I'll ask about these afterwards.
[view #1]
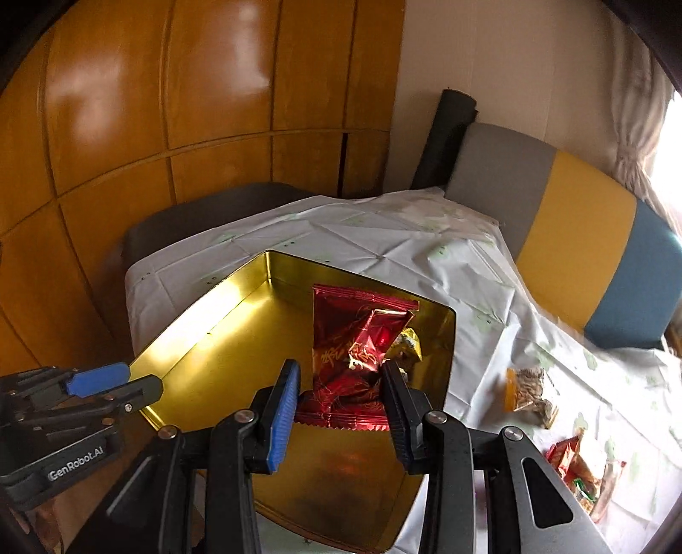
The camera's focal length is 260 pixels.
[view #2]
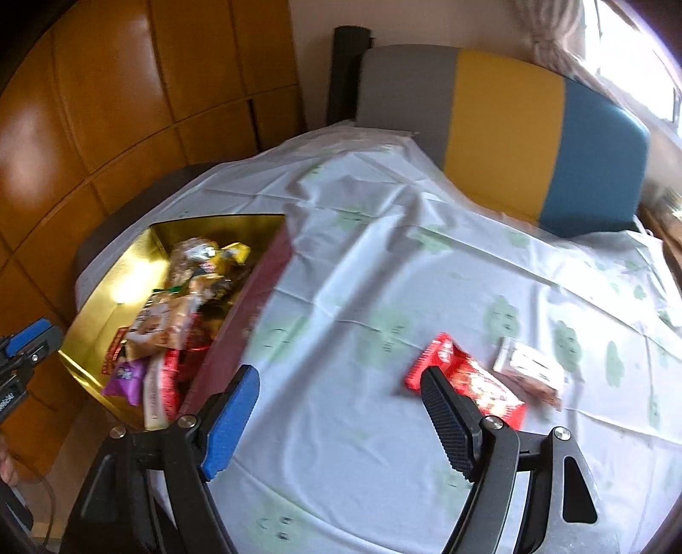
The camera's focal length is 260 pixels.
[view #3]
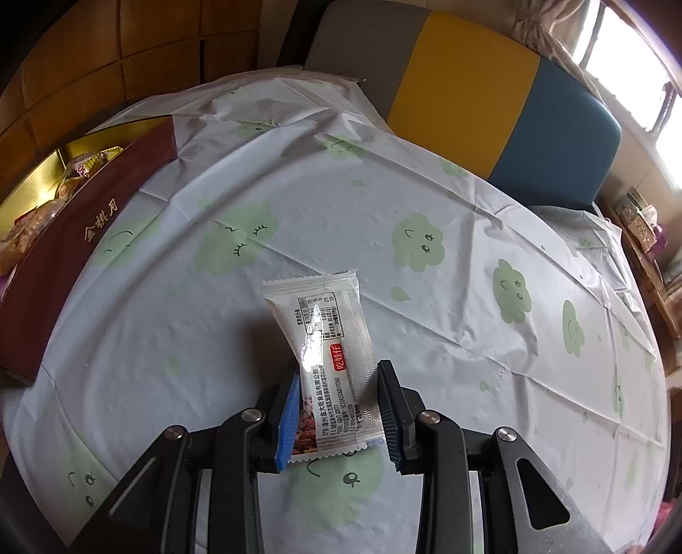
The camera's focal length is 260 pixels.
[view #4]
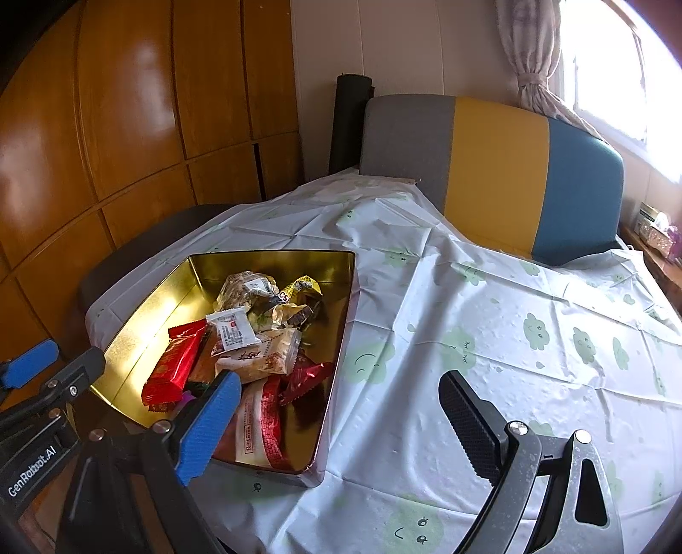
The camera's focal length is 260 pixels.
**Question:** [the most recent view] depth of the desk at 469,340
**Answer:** 27.2cm

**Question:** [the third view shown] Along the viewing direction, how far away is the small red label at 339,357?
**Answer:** 11.4cm

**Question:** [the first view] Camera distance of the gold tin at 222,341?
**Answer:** 29.6cm

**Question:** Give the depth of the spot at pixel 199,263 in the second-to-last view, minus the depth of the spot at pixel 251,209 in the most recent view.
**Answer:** -51.4cm

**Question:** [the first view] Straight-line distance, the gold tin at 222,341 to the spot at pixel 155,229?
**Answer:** 46.2cm

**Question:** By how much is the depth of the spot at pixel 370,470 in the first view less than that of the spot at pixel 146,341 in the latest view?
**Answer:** 9.4cm

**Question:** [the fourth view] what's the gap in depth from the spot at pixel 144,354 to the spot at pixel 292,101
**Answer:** 86.8cm

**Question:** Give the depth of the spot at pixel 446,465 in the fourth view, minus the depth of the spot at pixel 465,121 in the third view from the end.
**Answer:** -47.0cm

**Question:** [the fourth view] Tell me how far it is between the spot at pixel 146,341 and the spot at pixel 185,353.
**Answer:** 11.9cm

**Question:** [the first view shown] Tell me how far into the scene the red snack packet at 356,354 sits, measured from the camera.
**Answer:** 11.4cm

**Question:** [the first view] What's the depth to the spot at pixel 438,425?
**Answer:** 7.0cm

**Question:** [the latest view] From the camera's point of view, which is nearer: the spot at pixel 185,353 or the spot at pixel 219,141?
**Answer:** The spot at pixel 185,353

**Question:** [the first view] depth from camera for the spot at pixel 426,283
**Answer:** 40.6cm

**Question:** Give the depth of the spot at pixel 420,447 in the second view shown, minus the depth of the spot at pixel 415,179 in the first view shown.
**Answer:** -92.2cm

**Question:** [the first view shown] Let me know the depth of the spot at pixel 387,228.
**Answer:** 55.2cm

